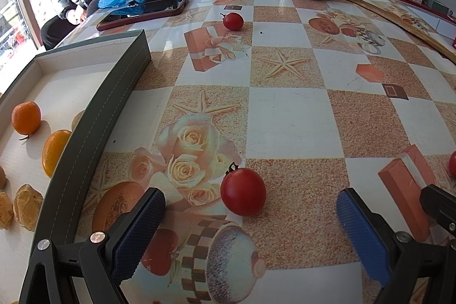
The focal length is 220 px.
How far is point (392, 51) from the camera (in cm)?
22.2
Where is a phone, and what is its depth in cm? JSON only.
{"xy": [161, 9], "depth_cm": 29.3}
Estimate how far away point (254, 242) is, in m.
0.101
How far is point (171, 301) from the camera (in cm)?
7.8
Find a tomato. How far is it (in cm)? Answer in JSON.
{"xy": [242, 190], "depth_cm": 10.1}
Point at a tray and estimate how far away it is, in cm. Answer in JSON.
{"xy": [93, 75], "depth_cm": 19.1}
